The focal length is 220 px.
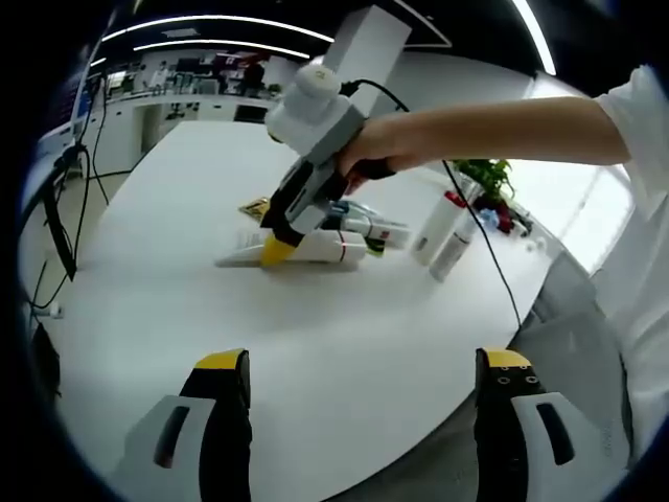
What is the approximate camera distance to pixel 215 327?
0.159 metres

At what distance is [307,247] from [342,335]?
0.361 feet

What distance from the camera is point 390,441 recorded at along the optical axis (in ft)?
0.446

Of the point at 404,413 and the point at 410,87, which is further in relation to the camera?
the point at 410,87

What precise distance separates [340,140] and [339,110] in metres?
0.027

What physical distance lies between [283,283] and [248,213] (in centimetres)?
14.1

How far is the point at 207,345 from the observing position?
0.144 metres

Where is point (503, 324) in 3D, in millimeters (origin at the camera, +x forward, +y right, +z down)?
(326, 270, 122)

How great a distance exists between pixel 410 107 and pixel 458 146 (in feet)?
10.767

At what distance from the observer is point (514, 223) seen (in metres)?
1.035

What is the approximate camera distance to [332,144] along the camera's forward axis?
166 mm

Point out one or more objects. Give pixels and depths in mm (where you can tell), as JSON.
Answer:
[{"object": "plant", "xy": [483, 177], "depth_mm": 865}, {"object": "cable", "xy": [494, 261]}]

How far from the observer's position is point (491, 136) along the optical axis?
0.146 metres

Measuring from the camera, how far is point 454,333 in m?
0.268

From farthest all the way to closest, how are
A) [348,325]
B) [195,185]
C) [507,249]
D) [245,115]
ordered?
[245,115] > [507,249] > [195,185] > [348,325]

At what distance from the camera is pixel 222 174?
0.361 metres

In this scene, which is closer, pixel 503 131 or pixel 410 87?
pixel 503 131

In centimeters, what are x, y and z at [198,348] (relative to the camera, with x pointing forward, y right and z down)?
(13.7, -13.0, 7.5)
